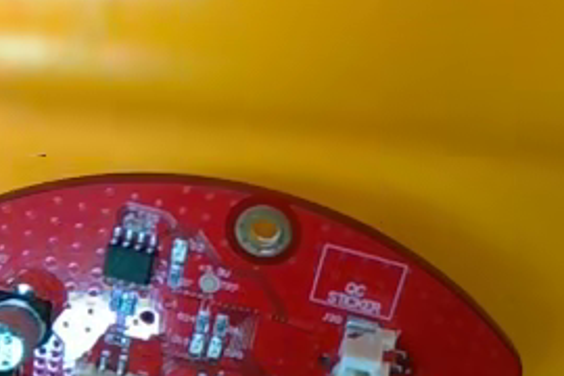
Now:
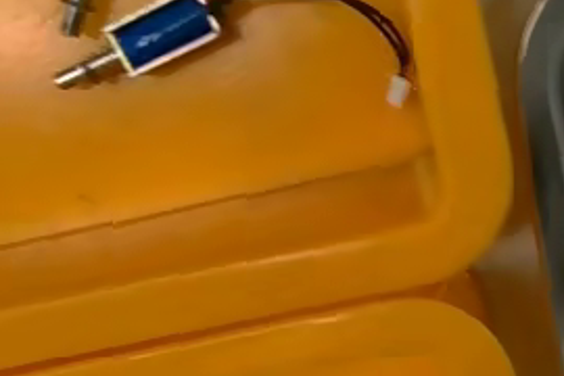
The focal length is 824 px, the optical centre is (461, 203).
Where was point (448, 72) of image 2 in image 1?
out of view
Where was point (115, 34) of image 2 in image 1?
out of view
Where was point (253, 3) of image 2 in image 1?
out of view
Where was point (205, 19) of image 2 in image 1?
out of view
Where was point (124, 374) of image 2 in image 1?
out of view
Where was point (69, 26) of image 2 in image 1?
out of view
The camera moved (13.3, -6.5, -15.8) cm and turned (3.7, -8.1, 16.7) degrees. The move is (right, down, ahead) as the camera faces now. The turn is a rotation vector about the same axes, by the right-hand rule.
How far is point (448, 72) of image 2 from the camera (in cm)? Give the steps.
In image 1: out of view, so can't triangulate
Depth by eye ≈ 18.7 cm
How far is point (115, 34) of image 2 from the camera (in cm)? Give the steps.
In image 1: out of view, so can't triangulate
Depth by eye ≈ 23.3 cm
